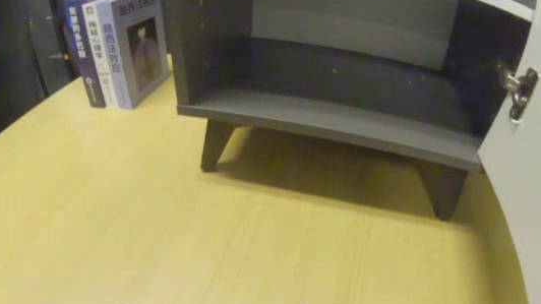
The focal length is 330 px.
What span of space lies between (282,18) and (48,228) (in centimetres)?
53.9

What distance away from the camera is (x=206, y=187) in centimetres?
41.4

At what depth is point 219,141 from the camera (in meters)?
0.429

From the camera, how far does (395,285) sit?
0.999ft

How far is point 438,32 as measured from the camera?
0.511 meters

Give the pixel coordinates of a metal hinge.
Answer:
(519, 89)

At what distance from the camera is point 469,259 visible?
32.8cm

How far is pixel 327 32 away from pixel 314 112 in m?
0.289

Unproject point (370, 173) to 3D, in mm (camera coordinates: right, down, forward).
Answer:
(137, 30, 442)

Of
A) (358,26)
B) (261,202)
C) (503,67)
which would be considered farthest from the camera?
(358,26)

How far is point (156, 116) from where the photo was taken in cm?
54.9

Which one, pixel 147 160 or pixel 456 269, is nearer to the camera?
pixel 456 269

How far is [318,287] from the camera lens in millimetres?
304

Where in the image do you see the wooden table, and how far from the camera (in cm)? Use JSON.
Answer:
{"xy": [154, 228], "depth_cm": 36.0}

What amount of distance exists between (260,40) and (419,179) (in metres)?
0.377

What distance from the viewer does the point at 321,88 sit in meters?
0.414

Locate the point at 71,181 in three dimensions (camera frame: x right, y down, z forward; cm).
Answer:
(-28.7, 4.0, 42.1)

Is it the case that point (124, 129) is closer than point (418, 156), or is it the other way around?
point (418, 156)

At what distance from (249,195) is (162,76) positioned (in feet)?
1.262

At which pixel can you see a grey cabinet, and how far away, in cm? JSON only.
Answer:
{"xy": [336, 24], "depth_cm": 55.3}
